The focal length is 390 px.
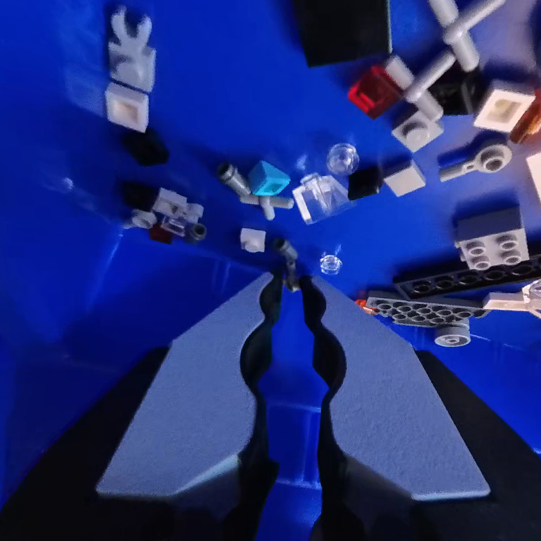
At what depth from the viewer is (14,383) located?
0.410ft

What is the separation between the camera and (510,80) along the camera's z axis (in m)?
0.078

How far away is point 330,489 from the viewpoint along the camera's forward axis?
0.072 meters

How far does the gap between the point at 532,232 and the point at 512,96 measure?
53mm

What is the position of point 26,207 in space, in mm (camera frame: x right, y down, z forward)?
(-48, -12, 83)

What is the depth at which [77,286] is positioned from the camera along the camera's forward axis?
123mm

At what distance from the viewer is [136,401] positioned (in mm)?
80

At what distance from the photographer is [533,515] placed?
0.056 metres

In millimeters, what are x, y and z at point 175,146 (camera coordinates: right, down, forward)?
(-24, -31, 109)

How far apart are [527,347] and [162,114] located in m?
0.186

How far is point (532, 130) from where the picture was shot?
8.1 cm

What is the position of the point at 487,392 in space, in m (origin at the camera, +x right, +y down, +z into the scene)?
(0.101, 0.058, 0.169)

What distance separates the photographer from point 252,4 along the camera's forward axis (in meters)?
0.077

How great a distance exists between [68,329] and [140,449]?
0.233 ft

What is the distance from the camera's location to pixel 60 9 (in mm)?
70
